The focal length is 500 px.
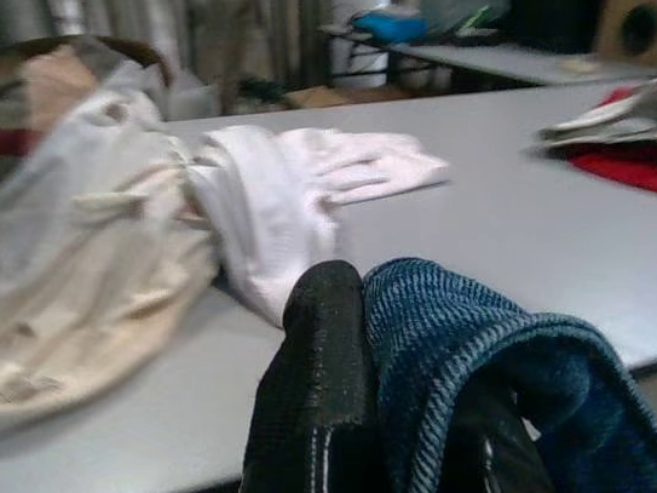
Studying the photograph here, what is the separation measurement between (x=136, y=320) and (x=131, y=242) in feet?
0.177

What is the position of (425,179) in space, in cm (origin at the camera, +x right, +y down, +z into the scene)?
(10.9, -7.4, 55.5)

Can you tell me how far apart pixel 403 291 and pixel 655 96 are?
647mm

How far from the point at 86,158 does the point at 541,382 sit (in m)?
0.342

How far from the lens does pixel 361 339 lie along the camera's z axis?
0.068 m

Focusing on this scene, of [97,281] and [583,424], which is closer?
[583,424]

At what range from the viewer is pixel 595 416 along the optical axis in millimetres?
66

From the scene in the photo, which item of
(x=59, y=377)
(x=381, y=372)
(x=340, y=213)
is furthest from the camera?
(x=340, y=213)

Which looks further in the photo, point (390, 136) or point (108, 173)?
point (390, 136)

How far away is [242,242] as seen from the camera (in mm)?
347

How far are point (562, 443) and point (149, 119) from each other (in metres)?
0.392

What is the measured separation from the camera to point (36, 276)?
315mm

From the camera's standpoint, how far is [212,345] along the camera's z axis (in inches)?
12.30

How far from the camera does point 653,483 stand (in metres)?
0.063

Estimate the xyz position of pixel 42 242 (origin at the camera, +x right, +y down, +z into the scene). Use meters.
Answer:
(-0.185, -0.002, 0.320)

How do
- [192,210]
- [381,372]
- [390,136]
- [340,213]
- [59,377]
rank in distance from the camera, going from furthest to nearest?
[390,136] → [340,213] → [192,210] → [59,377] → [381,372]

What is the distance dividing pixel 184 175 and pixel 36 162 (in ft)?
0.308

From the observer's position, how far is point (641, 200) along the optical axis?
1.679ft

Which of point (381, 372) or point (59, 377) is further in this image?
point (59, 377)

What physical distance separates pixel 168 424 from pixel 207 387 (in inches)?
1.21

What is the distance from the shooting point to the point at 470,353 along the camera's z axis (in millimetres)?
55

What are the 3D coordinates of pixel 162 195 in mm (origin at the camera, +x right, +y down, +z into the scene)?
(-117, -36, 350)

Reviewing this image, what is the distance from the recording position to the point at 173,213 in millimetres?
349
